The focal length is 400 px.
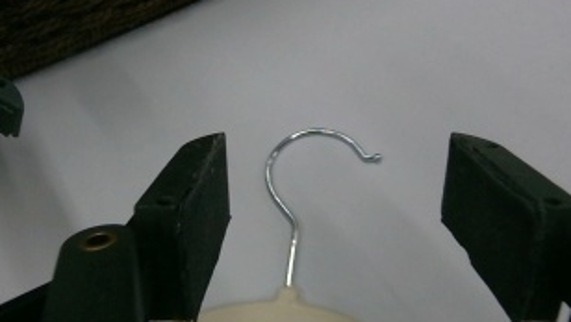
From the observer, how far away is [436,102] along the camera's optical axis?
201 millimetres

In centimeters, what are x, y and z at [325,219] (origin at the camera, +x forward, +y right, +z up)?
(17.4, 1.7, -2.5)

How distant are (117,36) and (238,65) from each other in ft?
0.260

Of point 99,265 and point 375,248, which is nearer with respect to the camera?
point 99,265

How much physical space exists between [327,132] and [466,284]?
0.290ft

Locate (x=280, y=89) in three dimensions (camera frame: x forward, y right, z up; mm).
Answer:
(212, -2, 38)

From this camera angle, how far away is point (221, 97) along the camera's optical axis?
8.33 inches

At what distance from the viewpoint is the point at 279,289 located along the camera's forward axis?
6.32 inches

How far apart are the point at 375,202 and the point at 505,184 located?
10.1 centimetres

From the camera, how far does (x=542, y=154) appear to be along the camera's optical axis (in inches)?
7.15

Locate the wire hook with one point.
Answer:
(269,174)

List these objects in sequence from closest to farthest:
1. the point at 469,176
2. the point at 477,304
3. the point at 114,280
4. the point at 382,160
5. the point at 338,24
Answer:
1. the point at 114,280
2. the point at 469,176
3. the point at 477,304
4. the point at 382,160
5. the point at 338,24

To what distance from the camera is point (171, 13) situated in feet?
0.813

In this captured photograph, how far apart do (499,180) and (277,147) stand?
124 millimetres

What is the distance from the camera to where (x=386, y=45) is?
223mm

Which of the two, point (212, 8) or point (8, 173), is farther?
point (212, 8)

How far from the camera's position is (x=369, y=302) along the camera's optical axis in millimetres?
155

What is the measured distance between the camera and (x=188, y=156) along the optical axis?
0.090 m
